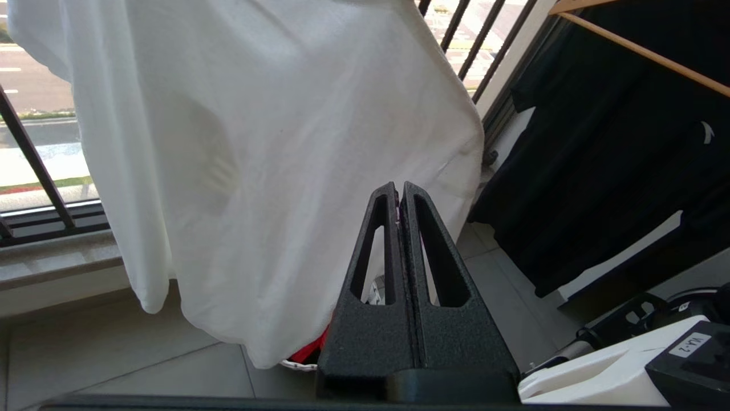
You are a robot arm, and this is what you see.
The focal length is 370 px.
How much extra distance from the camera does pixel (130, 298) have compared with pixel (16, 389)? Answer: ~18.5 cm
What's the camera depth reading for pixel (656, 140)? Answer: ~72.7 cm
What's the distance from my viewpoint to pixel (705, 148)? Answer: ~67.7 cm
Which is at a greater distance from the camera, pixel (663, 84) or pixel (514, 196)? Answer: pixel (514, 196)
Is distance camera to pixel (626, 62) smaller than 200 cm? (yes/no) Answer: yes
